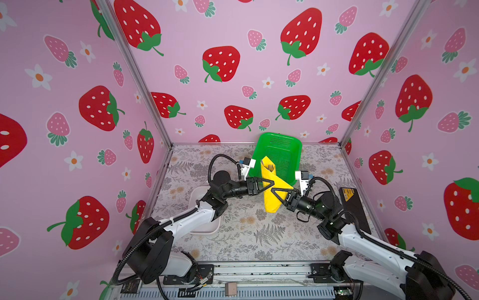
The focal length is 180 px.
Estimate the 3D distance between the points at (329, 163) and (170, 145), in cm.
106.0
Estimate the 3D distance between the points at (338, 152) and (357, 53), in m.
0.579
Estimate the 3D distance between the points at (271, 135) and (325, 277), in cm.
79.0
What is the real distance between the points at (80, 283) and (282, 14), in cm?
122.8
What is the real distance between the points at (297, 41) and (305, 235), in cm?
88.7
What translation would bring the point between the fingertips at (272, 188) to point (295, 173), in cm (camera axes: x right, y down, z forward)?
7.8, -5.9, -2.9
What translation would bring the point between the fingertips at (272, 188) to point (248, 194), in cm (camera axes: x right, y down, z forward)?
-8.9, 1.1, -5.1
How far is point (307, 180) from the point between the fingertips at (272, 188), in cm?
13.2
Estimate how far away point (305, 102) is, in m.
1.053
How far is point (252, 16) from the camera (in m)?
0.748
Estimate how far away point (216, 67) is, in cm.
89.7
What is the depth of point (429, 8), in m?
0.693
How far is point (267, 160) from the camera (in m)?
0.713
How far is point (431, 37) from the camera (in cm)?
67.5
